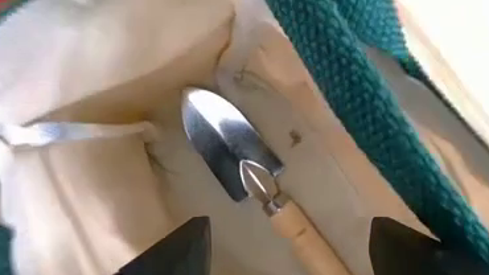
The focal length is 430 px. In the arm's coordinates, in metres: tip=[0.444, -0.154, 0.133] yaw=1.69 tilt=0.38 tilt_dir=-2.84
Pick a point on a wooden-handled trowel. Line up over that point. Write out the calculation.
Wooden-handled trowel: pixel (245, 164)
Spot straight below the gripper: (292, 197)
Gap right in the image ≈ -0.025 m
Gap up in the image ≈ 0.018 m
Image right, in the arm's axes = (cos(yaw), sin(yaw)) = (cos(1.69), sin(1.69)) = (-0.119, 0.993)
Image up, in the arm's axes = (-sin(yaw), cos(yaw)) = (-0.993, -0.119)
Move = gap right * image right + gap up * image up = -0.025 * (-0.119, 0.993) + 0.018 * (-0.993, -0.119) = (-0.015, -0.027) m
New position = tip + move = (0.444, -0.154) + (-0.015, -0.027) = (0.429, -0.181) m
Distance to move = sqrt((-0.015)^2 + (-0.027)^2) = 0.031 m
Lined up to begin with (within 0.02 m)? 0.031 >= 0.02, so no
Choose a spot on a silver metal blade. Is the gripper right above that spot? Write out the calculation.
Silver metal blade: pixel (221, 134)
Spot straight below the gripper: (292, 197)
Gap right in the image ≈ -0.037 m
Gap up in the image ≈ 0.034 m
Image right, in the arm's axes = (cos(yaw), sin(yaw)) = (cos(1.69), sin(1.69)) = (-0.119, 0.993)
Image up, in the arm's axes = (-sin(yaw), cos(yaw)) = (-0.993, -0.119)
Move = gap right * image right + gap up * image up = -0.037 * (-0.119, 0.993) + 0.034 * (-0.993, -0.119) = (-0.029, -0.041) m
New position = tip + move = (0.444, -0.154) + (-0.029, -0.041) = (0.415, -0.195) m
Distance to move = sqrt((-0.029)^2 + (-0.041)^2) = 0.050 m
Lined up (within 0.02 m)? 0.050 >= 0.02, so no
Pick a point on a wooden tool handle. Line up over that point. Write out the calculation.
Wooden tool handle: pixel (292, 225)
Spot straight below the gripper: (292, 197)
Gap right in the image ≈ 0.000 m
Gap up in the image ≈ -0.014 m
Image right, in the arm's axes = (cos(yaw), sin(yaw)) = (cos(1.69), sin(1.69)) = (-0.119, 0.993)
Image up, in the arm's axes = (-sin(yaw), cos(yaw)) = (-0.993, -0.119)
Move = gap right * image right + gap up * image up = 0.000 * (-0.119, 0.993) + (-0.014) * (-0.993, -0.119) = (0.014, 0.002) m
New position = tip + move = (0.444, -0.154) + (0.014, 0.002) = (0.458, -0.152) m
Distance to move = sqrt(0.014^2 + 0.002^2) = 0.014 m
Lined up to begin with (within 0.02 m)? 0.014 < 0.02, so yes
